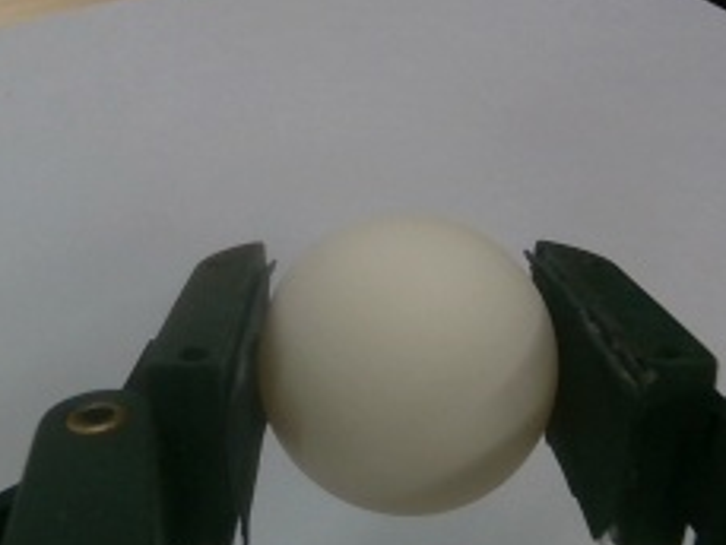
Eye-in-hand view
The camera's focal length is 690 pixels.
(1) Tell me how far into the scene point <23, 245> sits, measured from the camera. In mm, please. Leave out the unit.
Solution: 218
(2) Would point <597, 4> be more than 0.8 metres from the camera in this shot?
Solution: Nope
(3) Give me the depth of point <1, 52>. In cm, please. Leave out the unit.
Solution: 28.0
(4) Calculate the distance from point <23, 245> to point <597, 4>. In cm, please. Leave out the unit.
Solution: 35.0
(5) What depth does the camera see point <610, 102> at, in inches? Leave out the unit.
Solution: 13.5
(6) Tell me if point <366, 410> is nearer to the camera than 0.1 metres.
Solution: Yep
